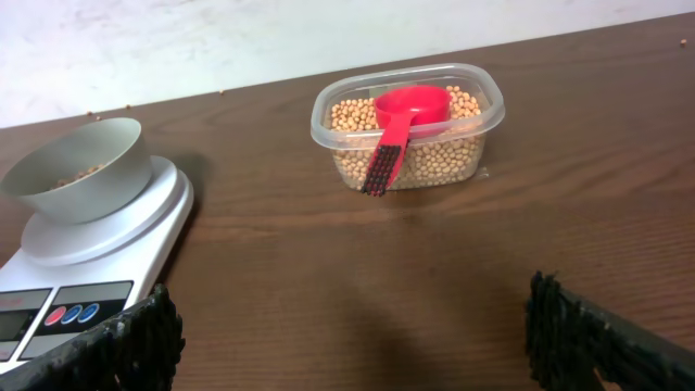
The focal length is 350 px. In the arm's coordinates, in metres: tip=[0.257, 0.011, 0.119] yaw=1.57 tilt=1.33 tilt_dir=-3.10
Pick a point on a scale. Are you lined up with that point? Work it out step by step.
Scale: at (119, 235)
Where the gripper would land, going straight down: below the picture
Gap right in the picture ≈ -0.207 m
Gap up in the picture ≈ 0.155 m
Picture right, in the arm's axes = (cos(yaw), sin(yaw)) = (cos(1.57), sin(1.57)) = (0.001, 1.000)
Picture up, in the arm's axes = (-sin(yaw), cos(yaw)) = (-1.000, 0.001)
Move = gap right × picture right + gap up × picture up = -0.207 × (0.001, 1.000) + 0.155 × (-1.000, 0.001) = (-0.155, -0.207) m
Goal = tip + move = (0.257, 0.011) + (-0.155, -0.207) = (0.102, -0.196) m
Length of the move = √((-0.155)² + (-0.207)²) = 0.259 m
Lined up (within 0.02 m)? 0.259 ≥ 0.02, so no
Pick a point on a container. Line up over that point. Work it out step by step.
Container: at (428, 163)
Where the gripper would land, going straight down: below the picture
Gap right in the picture ≈ 0.056 m
Gap up in the picture ≈ 0.196 m
Picture right, in the arm's axes = (cos(yaw), sin(yaw)) = (cos(1.57), sin(1.57)) = (0.001, 1.000)
Picture up, in the arm's axes = (-sin(yaw), cos(yaw)) = (-1.000, 0.001)
Move = gap right × picture right + gap up × picture up = 0.056 × (0.001, 1.000) + 0.196 × (-1.000, 0.001) = (-0.196, 0.056) m
Goal = tip + move = (0.257, 0.011) + (-0.196, 0.056) = (0.061, 0.067) m
Length of the move = √((-0.196)² + 0.056²) = 0.204 m
Already lined up (within 0.02 m)? 0.204 ≥ 0.02, so no
